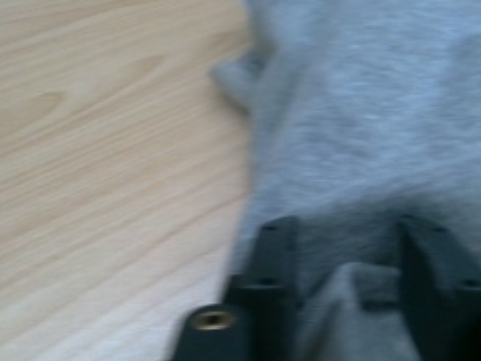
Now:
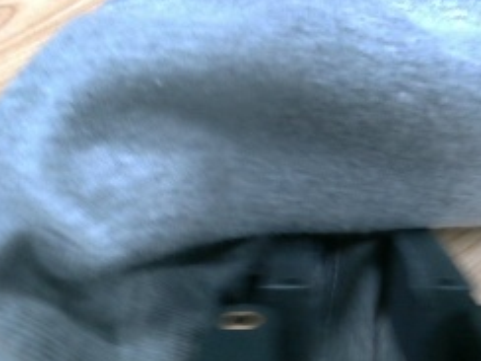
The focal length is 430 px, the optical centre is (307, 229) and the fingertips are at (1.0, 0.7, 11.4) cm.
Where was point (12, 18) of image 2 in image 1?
[59, 105]
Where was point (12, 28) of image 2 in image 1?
[59, 113]
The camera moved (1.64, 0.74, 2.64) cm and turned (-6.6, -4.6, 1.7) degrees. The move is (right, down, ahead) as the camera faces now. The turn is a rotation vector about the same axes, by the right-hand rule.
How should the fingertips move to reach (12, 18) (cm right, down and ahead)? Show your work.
Same point in image 1: (59, 105)
Lens distortion: small
Without the rotation = (59, 105) rotated by (6.6, 4.6, -1.7) degrees = (90, 63)
Shift in x = 90 - 12 = 78 px
Pixels from centre = 90 - 307 = -217 px
Depth = (focal length * move right - pixels from centre * move ahead) / shift = (430 * 1.64 - (-217) * 2.64) / 78 = (705.2 - (-572.88)) / 78 = 1278.08 / 78 = 16.4 cm
Right of the camera: about -11.4 cm
Down from the camera: about -8.1 cm
Offset = (right, down, depth) - fingertips = (-11.4, -8.1, 16.4) - (1.0, 0.7, 11.4) = (-12.4, -8.8, 5.0) cm
Between the fingers? no
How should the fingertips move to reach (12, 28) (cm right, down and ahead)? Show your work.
Same point in image 1: (59, 113)
Lens distortion: small
Without the rotation = (59, 113) rotated by (6.6, 4.6, -1.7) degrees = (91, 71)
Shift in x = 91 - 12 = 79 px
Pixels from centre = 91 - 307 = -216 px
Depth = (focal length * move right - pixels from centre * move ahead) / shift = (430 * 1.64 - (-216) * 2.64) / 79 = (705.2 - (-570.24)) / 79 = 1275.44 / 79 = 16.1 cm
Right of the camera: about -11.2 cm
Down from the camera: about -7.7 cm
Offset = (right, down, depth) - fingertips = (-11.2, -7.7, 16.1) - (1.0, 0.7, 11.4) = (-12.2, -8.4, 4.7) cm
Between the fingers? no
